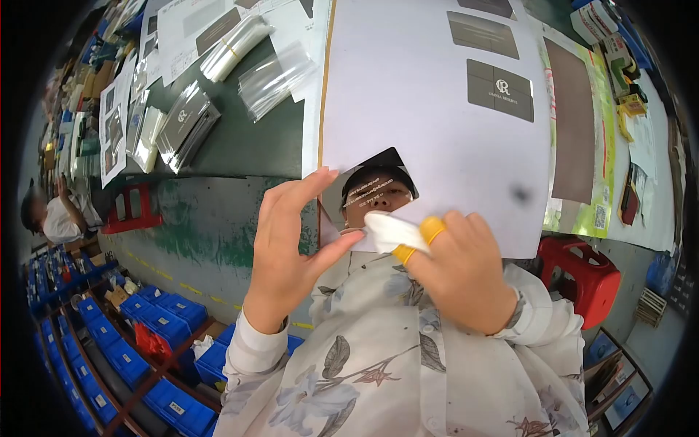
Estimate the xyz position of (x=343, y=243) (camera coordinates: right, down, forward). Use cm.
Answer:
(-1.4, 1.8, 20.5)

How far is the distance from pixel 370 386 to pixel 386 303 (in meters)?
0.149

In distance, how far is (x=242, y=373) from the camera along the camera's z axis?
0.726 feet

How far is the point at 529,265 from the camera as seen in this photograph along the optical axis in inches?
34.23

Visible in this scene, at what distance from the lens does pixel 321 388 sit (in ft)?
0.540

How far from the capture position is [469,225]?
17.1 cm

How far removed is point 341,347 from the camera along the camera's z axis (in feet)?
0.684

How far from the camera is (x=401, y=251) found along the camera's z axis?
0.626ft

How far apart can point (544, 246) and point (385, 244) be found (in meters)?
1.090

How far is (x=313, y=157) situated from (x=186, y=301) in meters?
1.723

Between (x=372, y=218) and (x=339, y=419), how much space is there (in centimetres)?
18.6

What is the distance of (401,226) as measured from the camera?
19.3 cm

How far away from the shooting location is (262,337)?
0.207 metres

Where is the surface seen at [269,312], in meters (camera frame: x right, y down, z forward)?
(-0.087, 0.087, 0.193)

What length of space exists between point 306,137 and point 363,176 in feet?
0.743

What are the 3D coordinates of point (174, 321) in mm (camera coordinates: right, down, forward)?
(-1115, 590, 905)

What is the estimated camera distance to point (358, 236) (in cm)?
21.1
